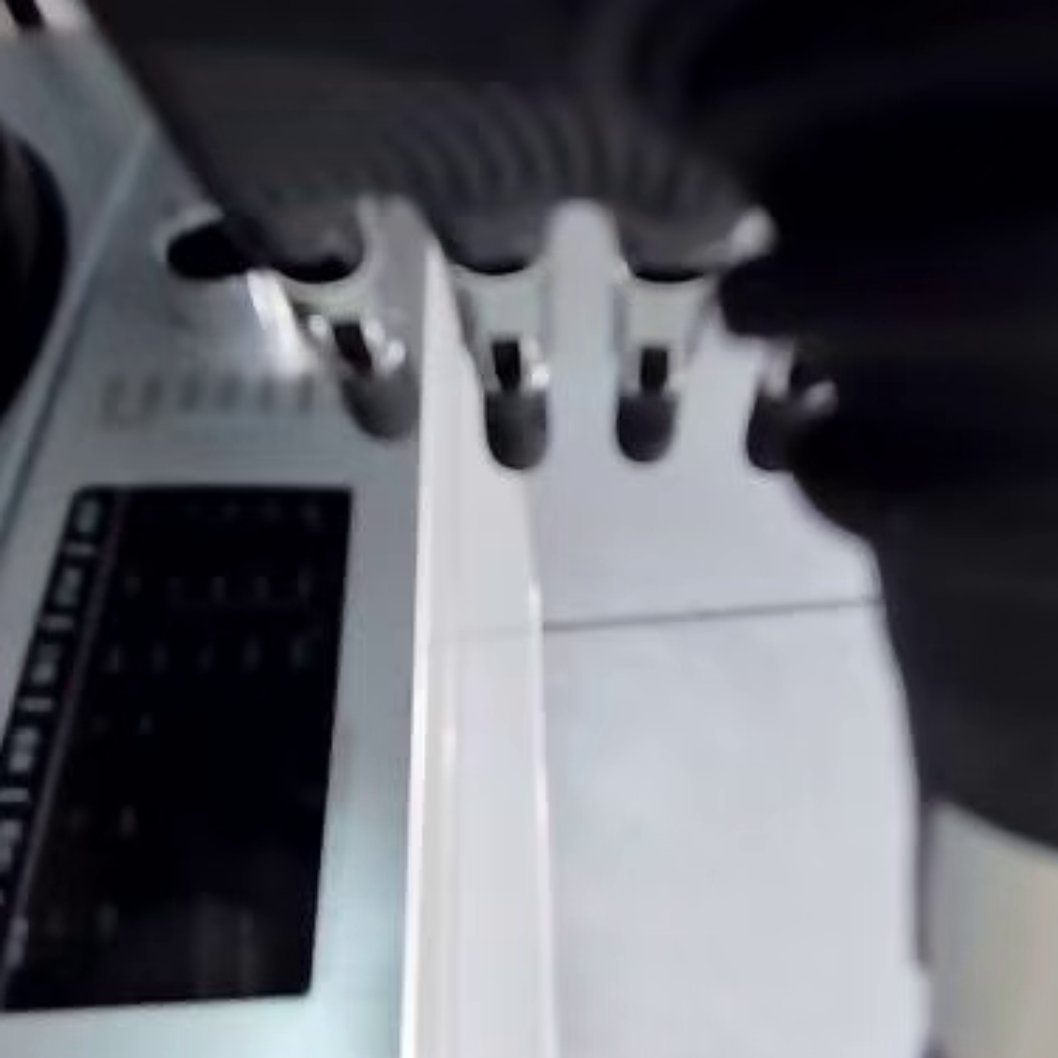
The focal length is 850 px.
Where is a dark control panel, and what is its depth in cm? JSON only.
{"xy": [150, 749], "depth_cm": 23.2}
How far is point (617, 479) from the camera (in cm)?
109.1
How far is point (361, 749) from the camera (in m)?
0.237
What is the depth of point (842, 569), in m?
0.986
